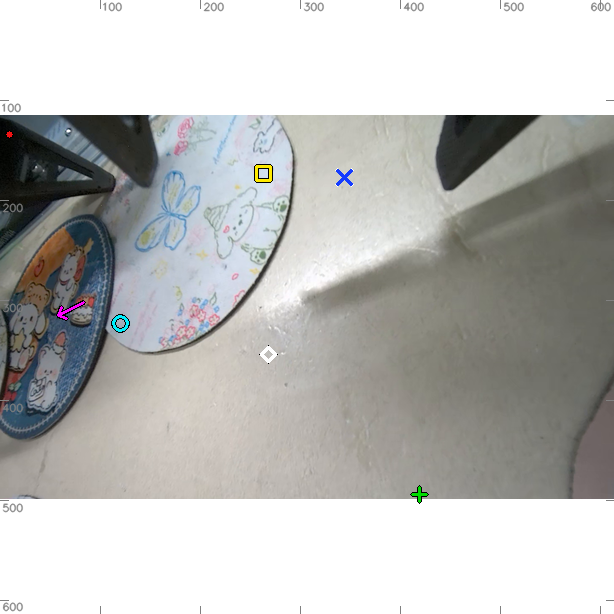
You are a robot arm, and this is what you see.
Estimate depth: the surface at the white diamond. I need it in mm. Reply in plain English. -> In camera coordinates, the surface at the white diamond has a depth of 129 mm.
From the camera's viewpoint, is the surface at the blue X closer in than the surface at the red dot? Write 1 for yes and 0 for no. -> 1
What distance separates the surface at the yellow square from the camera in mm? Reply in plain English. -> The depth of the surface at the yellow square is 166 mm.
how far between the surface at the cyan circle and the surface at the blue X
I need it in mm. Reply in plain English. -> The 3D distance between the surface at the cyan circle and the surface at the blue X comes to 162 mm.
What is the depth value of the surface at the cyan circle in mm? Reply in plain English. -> Looking through the camera, the surface at the cyan circle is about 180 mm away.
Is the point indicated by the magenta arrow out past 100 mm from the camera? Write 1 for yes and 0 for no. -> 1
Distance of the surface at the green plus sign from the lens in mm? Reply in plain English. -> The surface at the green plus sign is at a depth of 92 mm.
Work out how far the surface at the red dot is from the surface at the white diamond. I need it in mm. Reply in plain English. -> Measured in 3D, the distance from the surface at the red dot to the surface at the white diamond is 269 mm.
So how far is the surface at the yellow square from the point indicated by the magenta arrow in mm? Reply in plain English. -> A straight line from the surface at the yellow square to the point indicated by the magenta arrow would be 196 mm long.
